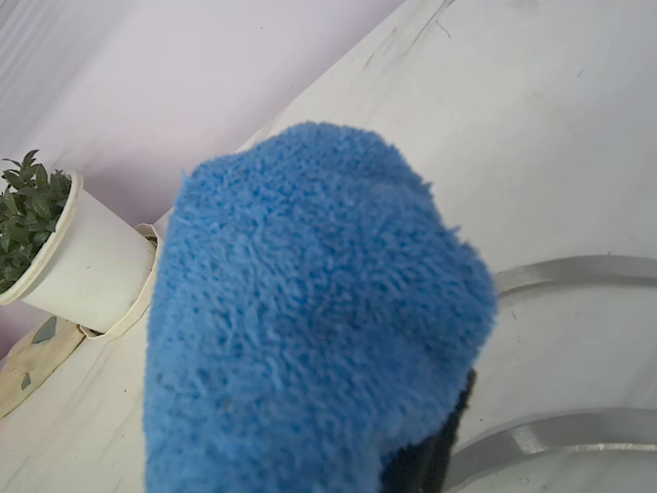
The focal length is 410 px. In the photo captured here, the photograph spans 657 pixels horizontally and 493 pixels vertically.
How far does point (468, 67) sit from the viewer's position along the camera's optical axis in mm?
396

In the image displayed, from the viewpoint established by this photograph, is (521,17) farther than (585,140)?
Yes

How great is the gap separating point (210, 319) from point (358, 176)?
0.04 m

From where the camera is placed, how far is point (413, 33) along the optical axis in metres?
0.46

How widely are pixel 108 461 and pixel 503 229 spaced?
0.41 m

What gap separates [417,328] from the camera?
67 mm

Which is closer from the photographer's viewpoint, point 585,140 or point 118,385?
point 585,140

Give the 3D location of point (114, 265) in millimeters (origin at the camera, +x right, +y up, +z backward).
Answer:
(-252, -21, -439)

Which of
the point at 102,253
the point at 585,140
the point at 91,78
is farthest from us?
the point at 91,78

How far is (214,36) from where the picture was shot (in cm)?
47.7

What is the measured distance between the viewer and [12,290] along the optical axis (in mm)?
367

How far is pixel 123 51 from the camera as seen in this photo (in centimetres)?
45.3

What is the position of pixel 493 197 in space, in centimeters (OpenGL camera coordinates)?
(10.9, 3.0, -31.6)

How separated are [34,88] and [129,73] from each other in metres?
0.12

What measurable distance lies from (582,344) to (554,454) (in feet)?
0.18

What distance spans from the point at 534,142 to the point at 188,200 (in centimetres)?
29.9

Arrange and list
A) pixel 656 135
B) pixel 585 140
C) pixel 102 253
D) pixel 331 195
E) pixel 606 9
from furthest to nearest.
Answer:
pixel 102 253, pixel 606 9, pixel 585 140, pixel 656 135, pixel 331 195

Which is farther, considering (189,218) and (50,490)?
(50,490)

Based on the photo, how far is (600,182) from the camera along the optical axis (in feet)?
0.94

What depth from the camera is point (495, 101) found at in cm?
36.0

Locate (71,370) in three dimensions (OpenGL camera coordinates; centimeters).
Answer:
(-35.7, -16.1, -50.0)

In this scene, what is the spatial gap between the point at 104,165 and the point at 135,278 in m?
0.18

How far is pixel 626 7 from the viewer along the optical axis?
34.3 cm
